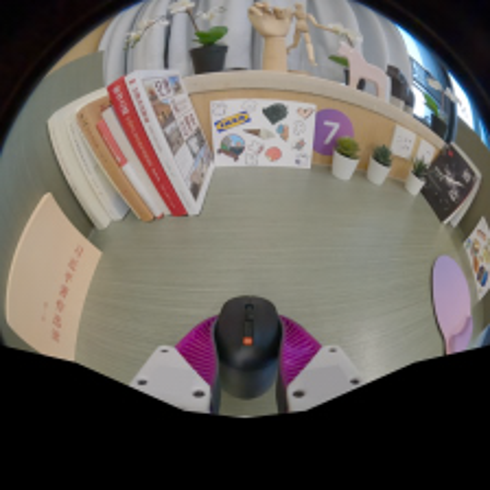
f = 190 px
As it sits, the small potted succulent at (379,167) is 9.1 centimeters tall.
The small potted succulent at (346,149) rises 8.9 centimeters from the table.
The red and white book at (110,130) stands 18.9 centimeters high.
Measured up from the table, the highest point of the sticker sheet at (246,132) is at 13.8 centimeters.
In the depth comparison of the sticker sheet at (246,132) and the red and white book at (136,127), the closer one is the red and white book.
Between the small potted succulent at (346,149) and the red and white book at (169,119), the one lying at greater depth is the small potted succulent.
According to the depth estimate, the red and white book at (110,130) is 16.7 centimeters from the camera.
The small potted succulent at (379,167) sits 32.9 centimeters from the camera.
